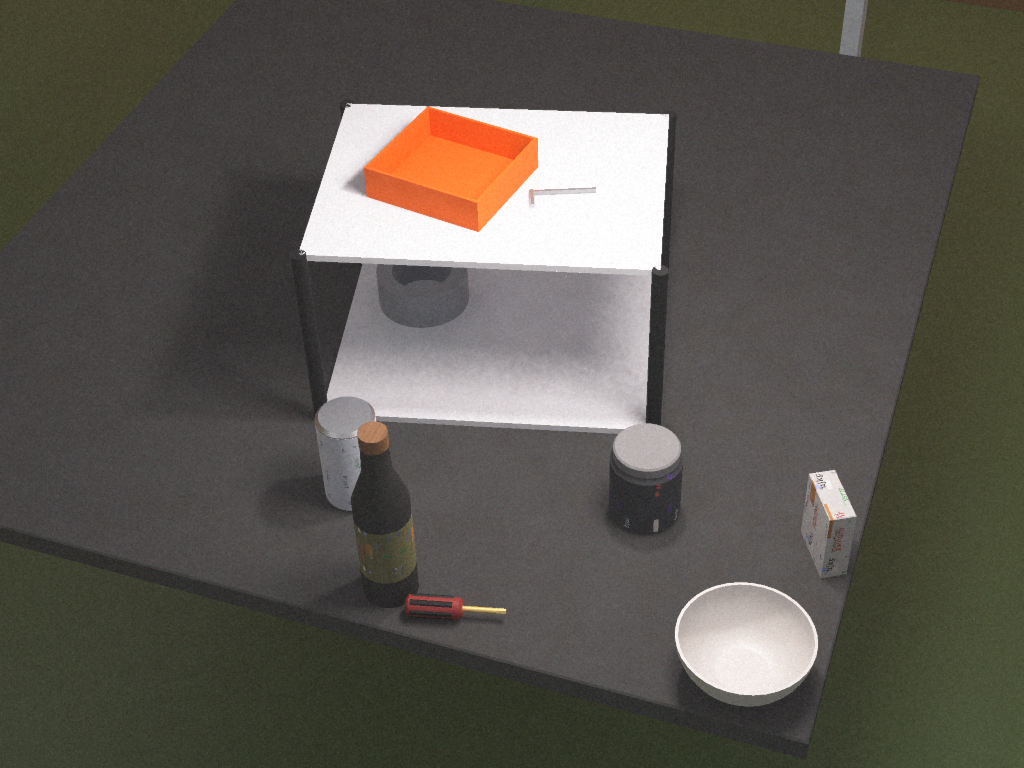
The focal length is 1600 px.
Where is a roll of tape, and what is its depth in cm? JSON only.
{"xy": [422, 300], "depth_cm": 198.3}
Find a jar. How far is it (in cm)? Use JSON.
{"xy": [645, 478], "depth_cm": 170.1}
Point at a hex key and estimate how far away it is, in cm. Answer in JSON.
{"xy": [557, 192], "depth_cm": 180.6}
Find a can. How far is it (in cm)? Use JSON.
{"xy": [341, 446], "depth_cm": 172.3}
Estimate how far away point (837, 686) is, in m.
2.397
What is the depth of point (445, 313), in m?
2.008
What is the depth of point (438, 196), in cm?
175.8
